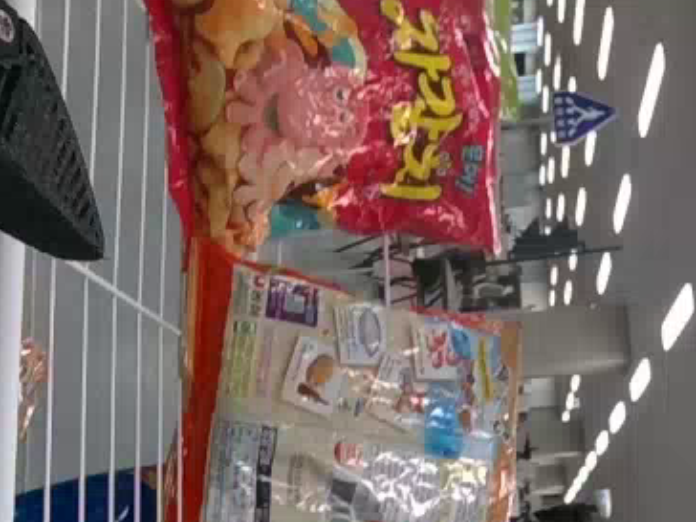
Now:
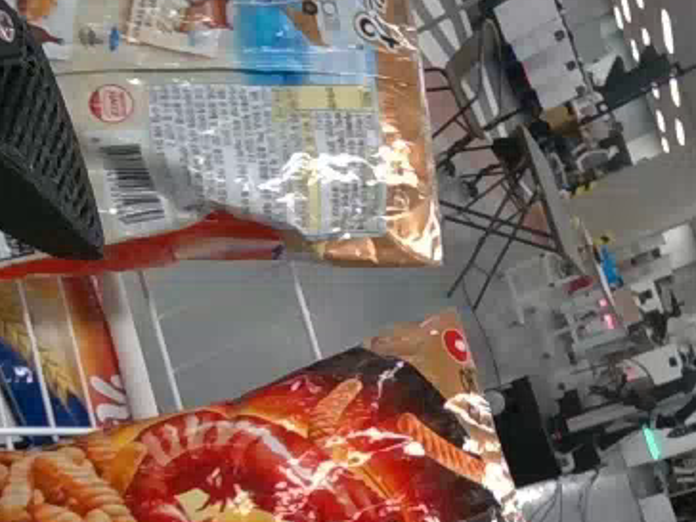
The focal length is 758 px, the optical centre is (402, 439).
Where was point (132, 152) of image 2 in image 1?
[350, 485]
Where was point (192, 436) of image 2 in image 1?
out of view
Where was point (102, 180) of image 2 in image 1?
[324, 495]
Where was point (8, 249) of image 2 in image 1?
out of view
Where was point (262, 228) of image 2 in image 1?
out of view
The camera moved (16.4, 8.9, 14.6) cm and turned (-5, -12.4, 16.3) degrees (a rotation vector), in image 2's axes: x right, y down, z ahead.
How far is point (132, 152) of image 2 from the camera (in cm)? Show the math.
Same point in image 1: (350, 485)
Lens distortion: small
With the camera's turn undone = (350, 485) rotated by (5, 12.4, -16.3) degrees = (519, 409)
Disparity in x = 519 - 132 = 387 px
Pixels from centre = 519 - 402 = 117 px
Depth = (focal length · move right - pixels from centre · move ahead) / disparity = (758 · 16.4 - 117 · 14.6) / 387 = (12431.2 - 1708.2) / 387 = 10723 / 387 = 27.7 cm
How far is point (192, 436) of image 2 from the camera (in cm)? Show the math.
Same point in image 1: out of view, so can't triangulate
Estimated depth ≈ 25.6 cm
